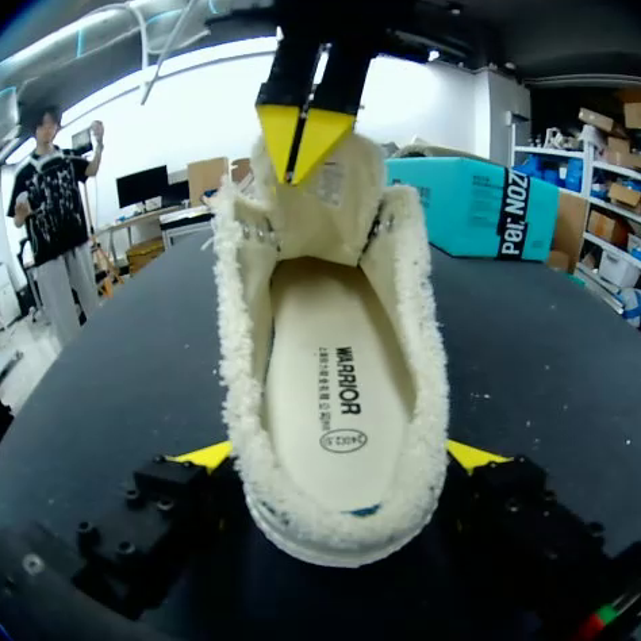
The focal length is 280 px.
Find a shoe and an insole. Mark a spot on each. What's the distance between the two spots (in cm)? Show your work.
Shoe: pixel (333, 356), depth ≈ 13.0 cm
Insole: pixel (338, 384), depth ≈ 12.0 cm
Difference across the image ≈ 1.2 cm
Depth difference = 13.0 - 12.0 = 1.0 cm
Distance = √(difference across the image² + depth difference²) = √(1.2² + 1.0²) = 1.6 cm
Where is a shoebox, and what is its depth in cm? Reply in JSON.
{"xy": [486, 208], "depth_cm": 33.7}
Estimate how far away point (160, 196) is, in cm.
228.4
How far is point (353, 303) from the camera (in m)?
0.146
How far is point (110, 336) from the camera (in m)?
0.209
